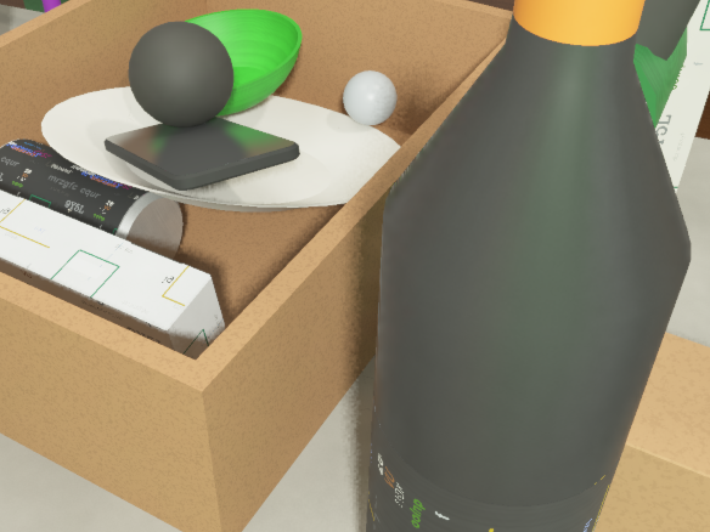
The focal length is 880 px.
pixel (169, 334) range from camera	42.4 centimeters.
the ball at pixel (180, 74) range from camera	52.2 centimeters.
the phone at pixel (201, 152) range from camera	49.2 centimeters.
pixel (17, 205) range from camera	48.3 centimeters.
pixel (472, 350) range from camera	23.4 centimeters.
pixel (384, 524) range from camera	31.8 centimeters.
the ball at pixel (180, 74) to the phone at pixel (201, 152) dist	6.1 centimeters.
